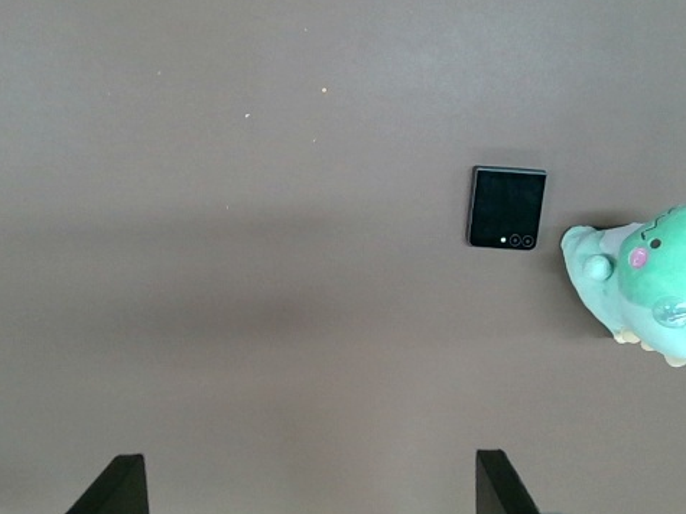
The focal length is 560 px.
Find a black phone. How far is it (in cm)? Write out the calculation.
Pixel: (507, 195)
Edges: (503, 247), (510, 168)
Size in pixels = √((510 - 503)² + (247 - 168)²) = 79 px
Physical size ≈ 8.2 cm
Depth = focal length × physical size / size in pixels = 560 × 8.2 / 79 = 58.1 cm
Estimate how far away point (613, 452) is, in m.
0.645
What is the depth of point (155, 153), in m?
0.584
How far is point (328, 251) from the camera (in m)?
0.602
